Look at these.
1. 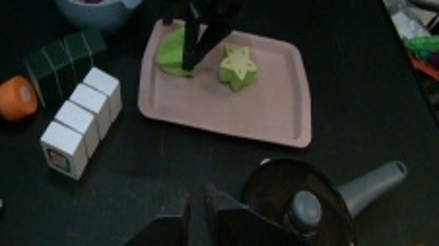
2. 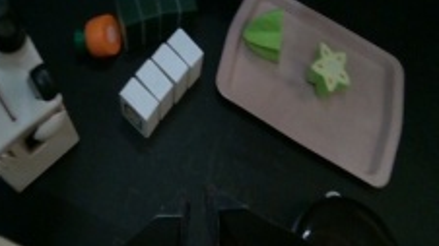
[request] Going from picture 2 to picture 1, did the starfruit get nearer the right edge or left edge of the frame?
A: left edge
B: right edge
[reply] A
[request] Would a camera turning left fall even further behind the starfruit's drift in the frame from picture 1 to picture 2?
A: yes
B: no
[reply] A
